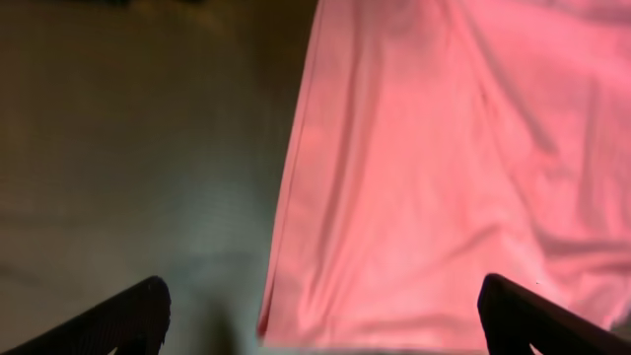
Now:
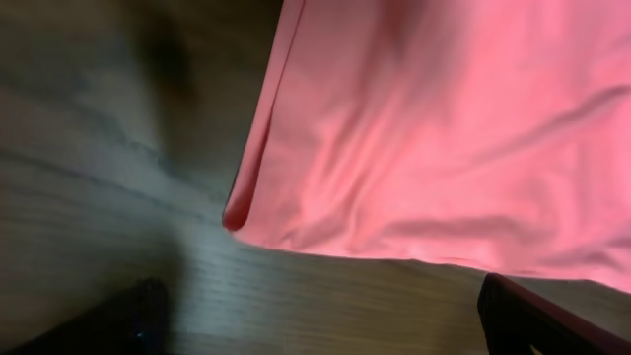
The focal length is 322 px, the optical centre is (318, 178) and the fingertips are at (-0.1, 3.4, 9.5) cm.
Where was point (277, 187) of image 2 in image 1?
[281, 313]
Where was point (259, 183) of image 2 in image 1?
[271, 313]
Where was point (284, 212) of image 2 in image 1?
[288, 326]
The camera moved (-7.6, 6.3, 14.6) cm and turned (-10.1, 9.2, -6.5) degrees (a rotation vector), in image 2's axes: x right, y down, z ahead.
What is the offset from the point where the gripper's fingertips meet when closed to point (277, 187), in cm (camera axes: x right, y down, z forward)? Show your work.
Match in image 1: (281, 313)
Lens distortion: small
Without the rotation = (281, 313) rotated by (10.1, -9.2, 6.5) degrees = (219, 246)
Disparity in y = 246 − 187 = 59 px
Pixels from centre = 246 − 178 = 68 px
Depth = (focal length × move down − pixels from centre × move ahead) ÷ disparity = (322 × 6.3 − 68 × 14.6) ÷ 59 = (2028.6 − 992.8) ÷ 59 = 1035.8 ÷ 59 = 17.6 cm
Right of the camera = (x − centre x) × depth ÷ focal length = (277 − 318) × 17.6 ÷ 322 = -2.2 cm
Down from the camera = (y − centre y) × depth ÷ focal length = (187 − 178) × 17.6 ÷ 322 = 0.5 cm
From the fingertips = (right, down, depth) − fingertips = (-2.2, 0.5, 17.6) − (-0.1, 3.4, 9.5) = (-2.1, -2.9, 8.1) cm
Would closing now pinch that exact spot? no
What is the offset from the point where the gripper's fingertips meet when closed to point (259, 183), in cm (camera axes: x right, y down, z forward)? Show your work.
Match in image 1: (271, 313)
Lens distortion: small
Without the rotation = (271, 313) rotated by (10.1, -9.2, 6.5) degrees = (209, 245)
Disparity in y = 245 − 183 = 62 px
Pixels from centre = 245 − 178 = 67 px
Depth = (focal length × move down − pixels from centre × move ahead) ÷ disparity = (322 × 6.3 − 67 × 14.6) ÷ 62 = (2028.6 − 978.2) ÷ 62 = 1050.4 ÷ 62 = 16.9 cm
Right of the camera = (x − centre x) × depth ÷ focal length = (259 − 318) × 16.9 ÷ 322 = -3.1 cm
Down from the camera = (y − centre y) × depth ÷ focal length = (183 − 178) × 16.9 ÷ 322 = 0.3 cm
From the fingertips = (right, down, depth) − fingertips = (-3.1, 0.3, 16.9) − (-0.1, 3.4, 9.5) = (-3.0, -3.1, 7.4) cm
Would closing now pinch that exact spot? no
